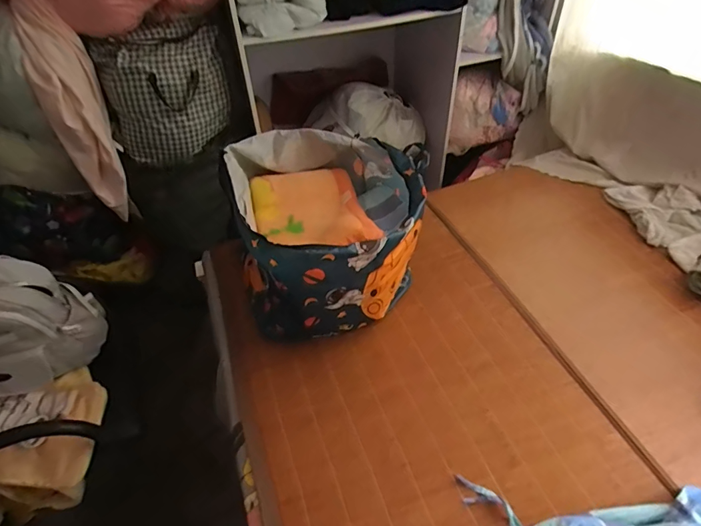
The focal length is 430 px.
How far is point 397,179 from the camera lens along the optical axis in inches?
47.08

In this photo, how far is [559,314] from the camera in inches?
42.21

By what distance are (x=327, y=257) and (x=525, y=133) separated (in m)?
1.285

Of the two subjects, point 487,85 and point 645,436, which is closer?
point 645,436

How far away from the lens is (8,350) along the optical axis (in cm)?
99.0

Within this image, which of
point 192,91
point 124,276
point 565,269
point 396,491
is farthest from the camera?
point 124,276

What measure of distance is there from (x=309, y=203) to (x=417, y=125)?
0.885 metres

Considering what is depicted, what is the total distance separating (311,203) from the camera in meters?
1.123

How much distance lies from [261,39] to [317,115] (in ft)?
1.779

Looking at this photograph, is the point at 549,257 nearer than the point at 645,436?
No

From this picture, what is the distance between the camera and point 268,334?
3.592 ft

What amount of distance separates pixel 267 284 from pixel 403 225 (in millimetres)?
319

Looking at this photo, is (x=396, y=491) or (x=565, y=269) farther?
(x=565, y=269)

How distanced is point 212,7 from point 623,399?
58.82 inches

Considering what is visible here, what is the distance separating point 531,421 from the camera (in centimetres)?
88.9

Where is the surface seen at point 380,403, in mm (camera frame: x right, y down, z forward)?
(65, 307, 930)

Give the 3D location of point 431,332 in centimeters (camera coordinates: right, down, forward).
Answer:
(20.1, 17.1, 105.5)

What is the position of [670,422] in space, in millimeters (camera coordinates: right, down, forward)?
(634, 315, 842)

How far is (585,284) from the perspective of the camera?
113.4 cm

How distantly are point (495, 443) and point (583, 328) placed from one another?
0.374 meters

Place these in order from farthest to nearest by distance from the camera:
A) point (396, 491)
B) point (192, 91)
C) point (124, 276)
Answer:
point (124, 276)
point (192, 91)
point (396, 491)

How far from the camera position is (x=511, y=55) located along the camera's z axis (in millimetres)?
1557

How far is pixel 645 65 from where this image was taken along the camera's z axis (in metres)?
1.304
